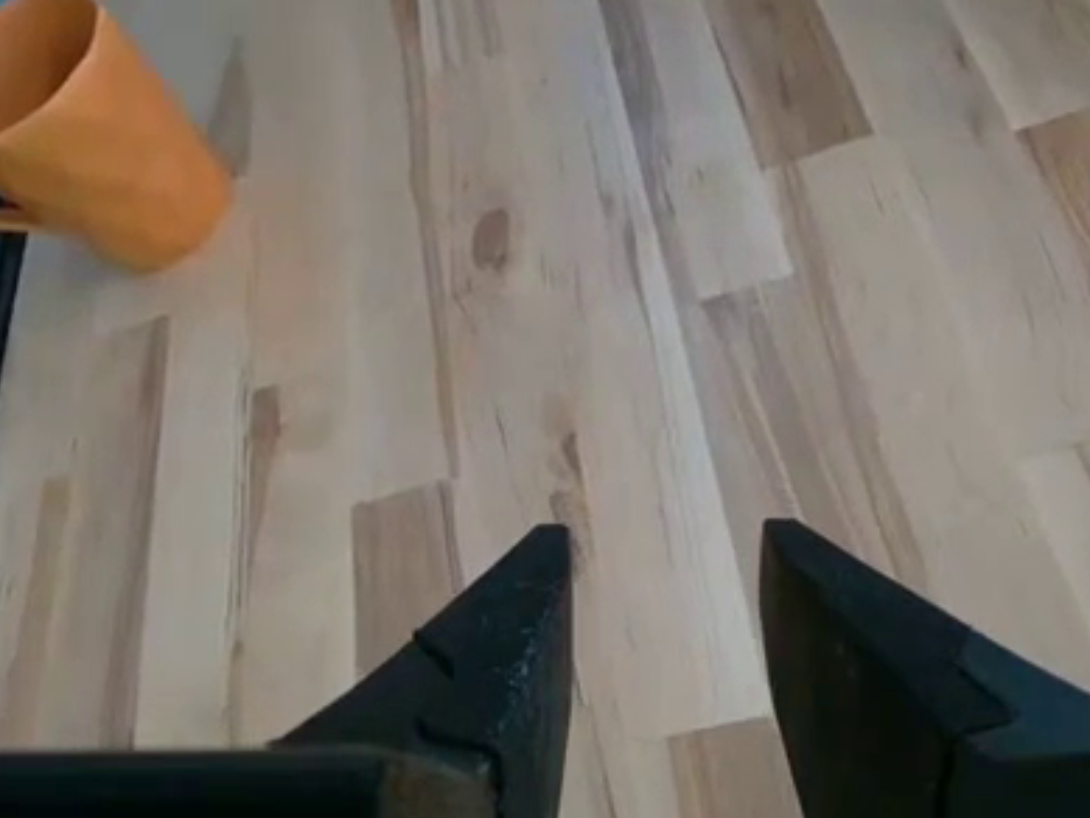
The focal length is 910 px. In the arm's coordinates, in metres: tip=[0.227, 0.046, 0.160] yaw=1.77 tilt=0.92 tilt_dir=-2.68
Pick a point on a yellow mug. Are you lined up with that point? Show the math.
Yellow mug: at (51, 113)
Going straight down, the gripper lands at: (817, 761)
Offset right in the picture ~ -0.245 m
Offset up in the picture ~ 0.224 m
Picture right, in the arm's axes = (cos(yaw), sin(yaw)) = (cos(1.77), sin(1.77)) = (-0.198, 0.980)
Picture up, in the arm's axes = (-sin(yaw), cos(yaw)) = (-0.980, -0.198)
Move = offset right * picture right + offset up * picture up = -0.245 * (-0.198, 0.980) + 0.224 * (-0.980, -0.198) = (-0.171, -0.284) m
New position = tip + move = (0.227, 0.046) + (-0.171, -0.284) = (0.056, -0.238) m
Distance to move = sqrt((-0.171)**2 + (-0.284)**2) = 0.332 m
Lined up (within 0.02 m)? 0.332 >= 0.02, so no
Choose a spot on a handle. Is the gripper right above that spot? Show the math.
Handle: at (1, 219)
Going straight down, the gripper lands at: (817, 761)
Offset right in the picture ~ -0.325 m
Offset up in the picture ~ 0.232 m
Picture right, in the arm's axes = (cos(yaw), sin(yaw)) = (cos(1.77), sin(1.77)) = (-0.198, 0.980)
Picture up, in the arm's axes = (-sin(yaw), cos(yaw)) = (-0.980, -0.198)
Move = offset right * picture right + offset up * picture up = -0.325 * (-0.198, 0.980) + 0.232 * (-0.980, -0.198) = (-0.163, -0.364) m
New position = tip + move = (0.227, 0.046) + (-0.163, -0.364) = (0.064, -0.318) m
Distance to move = sqrt((-0.163)**2 + (-0.364)**2) = 0.399 m
Lined up (within 0.02 m)? 0.399 >= 0.02, so no
